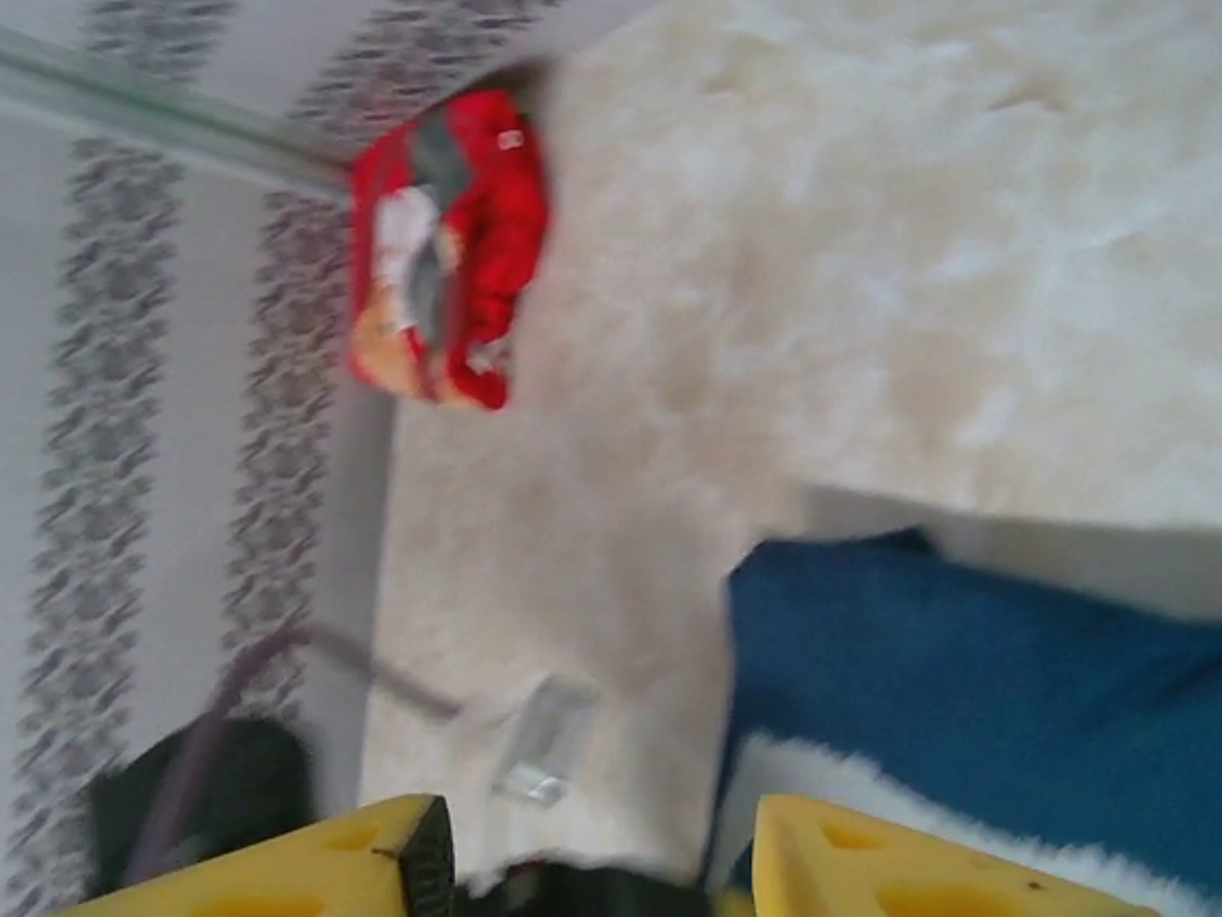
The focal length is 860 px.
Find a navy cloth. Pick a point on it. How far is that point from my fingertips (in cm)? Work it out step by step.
Where the fingertips would meet: at (602, 836), depth ≈ 9.3 cm
Navy cloth: at (1060, 716), depth ≈ 23.0 cm
Ahead = object depth − fingertip depth = 23.0 − 9.3 = 13.7 cm
Right of the fingertips ≈ 12.6 cm
Down from the fingertips ≈ 2.0 cm
Straight-line distance = √(ahead² + right² + down²) = √(13.7² + 12.6² + 2.0²) = 18.7 cm
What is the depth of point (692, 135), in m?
0.411
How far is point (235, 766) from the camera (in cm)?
25.3
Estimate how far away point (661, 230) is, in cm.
42.5
